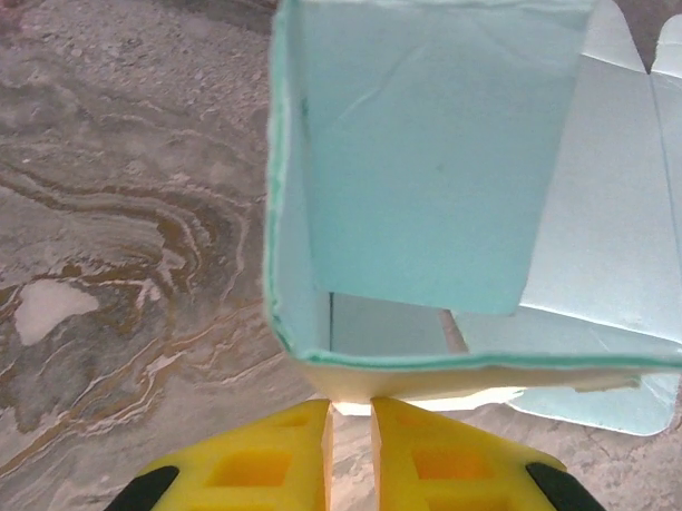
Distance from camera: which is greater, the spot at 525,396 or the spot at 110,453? the spot at 525,396
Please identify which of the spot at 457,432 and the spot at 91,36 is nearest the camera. the spot at 457,432
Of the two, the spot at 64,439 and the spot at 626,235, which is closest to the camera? the spot at 64,439
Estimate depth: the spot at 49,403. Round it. approximately 12 centimeters
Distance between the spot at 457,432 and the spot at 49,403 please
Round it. approximately 11 centimeters
